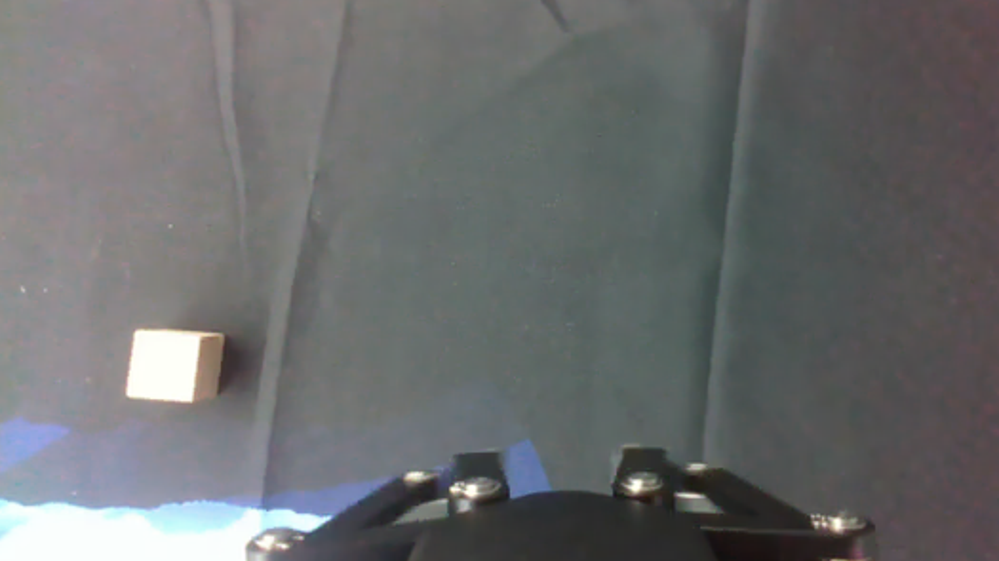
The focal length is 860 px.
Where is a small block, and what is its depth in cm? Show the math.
Position in the image: (176, 356)
Edge pixels: (172, 399), (178, 331)
Size in the image = sqrt((178 - 172)**2 + (399 - 331)**2) = 68 px
True size ~ 3.0 cm
Distance = focal length * true size / size in the image = 860 * 3.0 / 68 = 37.9 cm
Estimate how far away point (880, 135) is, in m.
0.428
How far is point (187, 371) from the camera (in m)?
0.385
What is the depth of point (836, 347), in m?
0.417
